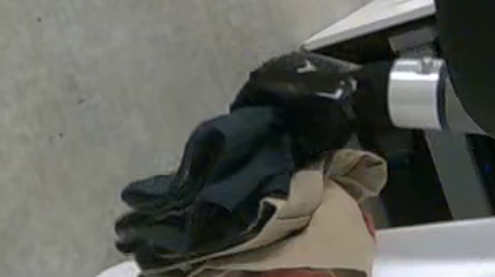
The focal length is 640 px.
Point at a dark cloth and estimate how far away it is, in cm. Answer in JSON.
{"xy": [198, 211], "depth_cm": 58.0}
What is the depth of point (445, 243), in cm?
63.6
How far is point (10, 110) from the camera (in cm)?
88.5
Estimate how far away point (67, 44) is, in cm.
101.3
